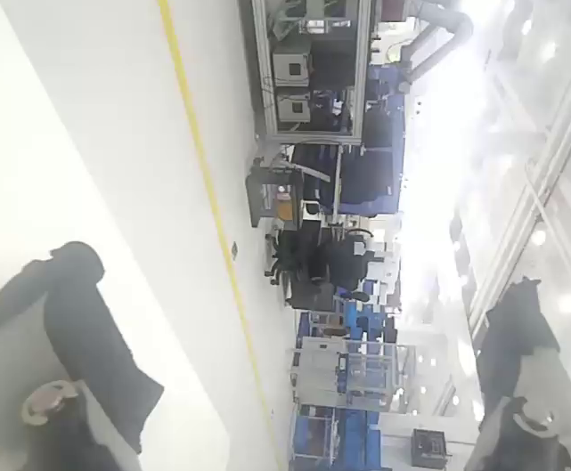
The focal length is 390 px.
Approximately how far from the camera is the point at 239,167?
3197mm

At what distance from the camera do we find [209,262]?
2599 mm

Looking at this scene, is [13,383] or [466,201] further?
[466,201]

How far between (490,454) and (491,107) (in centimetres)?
733.1

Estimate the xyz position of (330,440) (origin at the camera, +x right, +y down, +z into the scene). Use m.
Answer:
(0.640, 2.894, 5.227)

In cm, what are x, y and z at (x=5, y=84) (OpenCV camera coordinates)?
(-24.4, -12.8, 38.4)

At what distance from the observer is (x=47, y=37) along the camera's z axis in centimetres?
128.3

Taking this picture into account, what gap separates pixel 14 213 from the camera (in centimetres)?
37.5

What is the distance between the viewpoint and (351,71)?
3.006 m

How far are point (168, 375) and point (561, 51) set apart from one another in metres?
6.301

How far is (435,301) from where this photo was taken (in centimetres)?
651.7

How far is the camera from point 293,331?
18.517ft

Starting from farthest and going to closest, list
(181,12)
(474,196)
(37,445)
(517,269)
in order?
1. (474,196)
2. (517,269)
3. (181,12)
4. (37,445)

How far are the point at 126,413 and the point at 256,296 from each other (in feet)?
12.517

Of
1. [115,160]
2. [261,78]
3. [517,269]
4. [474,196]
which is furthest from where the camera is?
[474,196]

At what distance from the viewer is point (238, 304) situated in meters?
3.247

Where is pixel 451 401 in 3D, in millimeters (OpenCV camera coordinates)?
(2567, 2598, 5702)

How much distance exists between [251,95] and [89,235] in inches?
121.69

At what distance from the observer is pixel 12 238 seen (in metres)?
0.369

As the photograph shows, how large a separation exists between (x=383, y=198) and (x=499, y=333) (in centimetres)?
386.2

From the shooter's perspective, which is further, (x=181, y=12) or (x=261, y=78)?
(x=261, y=78)

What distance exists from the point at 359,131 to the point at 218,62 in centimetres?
135.6
